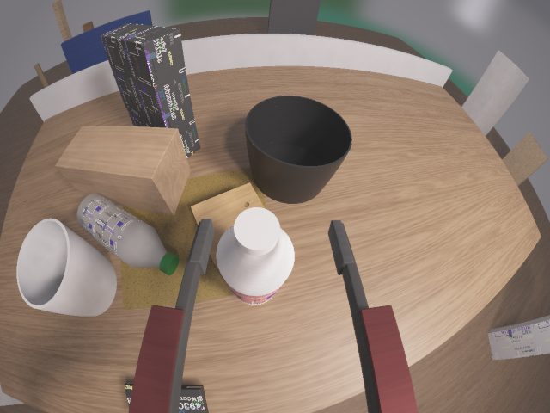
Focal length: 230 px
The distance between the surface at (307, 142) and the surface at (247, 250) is 332 millimetres.
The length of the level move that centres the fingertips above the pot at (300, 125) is 204 millimetres.
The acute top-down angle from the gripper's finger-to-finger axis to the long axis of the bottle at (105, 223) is 23 deg.
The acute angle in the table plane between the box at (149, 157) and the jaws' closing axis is 7 deg.
